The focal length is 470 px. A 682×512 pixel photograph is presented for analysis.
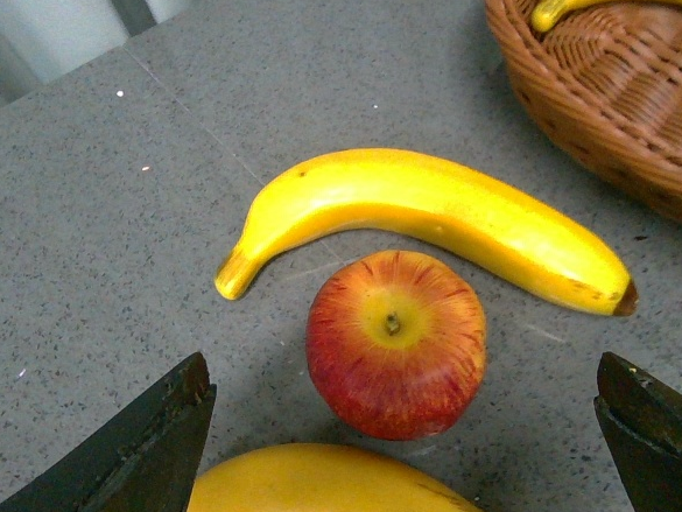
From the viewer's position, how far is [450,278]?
0.535ft

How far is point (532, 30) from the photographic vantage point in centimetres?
28.8

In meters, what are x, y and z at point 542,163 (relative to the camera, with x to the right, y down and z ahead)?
(0.118, -0.054, 0.268)

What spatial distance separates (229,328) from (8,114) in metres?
0.254

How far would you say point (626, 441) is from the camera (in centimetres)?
8.3

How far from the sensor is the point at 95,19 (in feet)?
1.154

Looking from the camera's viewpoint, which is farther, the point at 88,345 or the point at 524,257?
the point at 88,345

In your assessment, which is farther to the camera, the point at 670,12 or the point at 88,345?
the point at 670,12

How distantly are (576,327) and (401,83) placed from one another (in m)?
0.193

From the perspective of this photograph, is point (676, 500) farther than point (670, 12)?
No

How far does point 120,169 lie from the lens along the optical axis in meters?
0.302

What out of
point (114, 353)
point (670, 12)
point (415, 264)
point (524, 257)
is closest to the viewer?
point (415, 264)

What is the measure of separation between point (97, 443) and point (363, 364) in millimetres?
90

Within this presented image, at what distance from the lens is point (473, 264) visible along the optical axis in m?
0.235

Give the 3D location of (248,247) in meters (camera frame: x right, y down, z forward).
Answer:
(-0.046, -0.004, 0.233)

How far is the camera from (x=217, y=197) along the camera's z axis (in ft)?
0.924

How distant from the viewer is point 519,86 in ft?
0.790

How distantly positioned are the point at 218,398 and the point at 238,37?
277 millimetres

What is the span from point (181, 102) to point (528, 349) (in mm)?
277

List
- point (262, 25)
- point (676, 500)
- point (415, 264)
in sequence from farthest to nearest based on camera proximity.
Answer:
point (262, 25) → point (415, 264) → point (676, 500)

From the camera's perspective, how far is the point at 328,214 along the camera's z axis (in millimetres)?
227

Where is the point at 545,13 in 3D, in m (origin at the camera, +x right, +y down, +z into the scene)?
(0.123, -0.146, 0.277)

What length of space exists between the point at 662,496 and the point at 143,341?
0.223m
